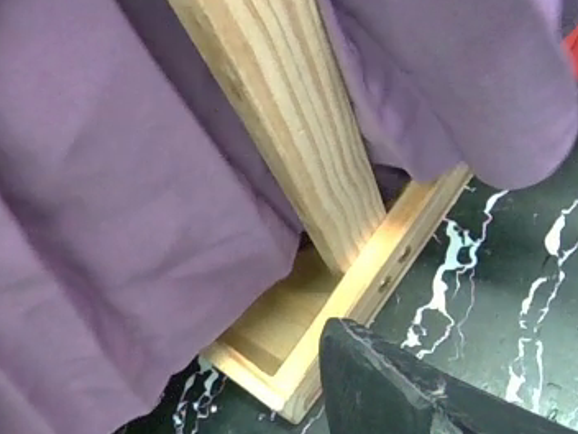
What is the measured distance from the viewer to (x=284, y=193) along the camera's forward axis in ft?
1.149

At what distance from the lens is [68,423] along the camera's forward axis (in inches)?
13.53

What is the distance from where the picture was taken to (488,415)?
0.316 ft

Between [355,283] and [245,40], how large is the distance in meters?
0.226

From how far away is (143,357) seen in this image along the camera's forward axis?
360mm

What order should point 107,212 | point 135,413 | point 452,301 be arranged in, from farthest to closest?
point 452,301, point 135,413, point 107,212

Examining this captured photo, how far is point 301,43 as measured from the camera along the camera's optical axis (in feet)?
0.944

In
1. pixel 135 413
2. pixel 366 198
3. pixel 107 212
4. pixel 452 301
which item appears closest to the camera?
pixel 107 212

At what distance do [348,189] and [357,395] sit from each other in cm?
27.4

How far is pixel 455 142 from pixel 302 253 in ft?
0.518

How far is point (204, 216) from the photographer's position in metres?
0.322

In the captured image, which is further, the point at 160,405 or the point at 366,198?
the point at 160,405

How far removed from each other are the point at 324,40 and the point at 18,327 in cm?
17.3

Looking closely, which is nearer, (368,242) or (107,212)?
(107,212)

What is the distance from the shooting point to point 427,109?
1.120ft

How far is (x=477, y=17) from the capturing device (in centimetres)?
28.3

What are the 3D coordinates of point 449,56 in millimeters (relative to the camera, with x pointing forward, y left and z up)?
(298, -61, 62)

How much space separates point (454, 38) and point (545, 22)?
0.031 metres

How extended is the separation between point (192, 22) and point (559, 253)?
1.066 ft

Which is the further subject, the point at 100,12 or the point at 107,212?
the point at 107,212

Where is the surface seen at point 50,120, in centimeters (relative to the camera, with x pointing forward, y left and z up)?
(23.9, 8.3, 3.4)

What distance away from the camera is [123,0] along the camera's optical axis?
9.06 inches

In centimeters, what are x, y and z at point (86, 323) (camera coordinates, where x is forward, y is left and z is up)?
(30.1, 8.9, -4.6)
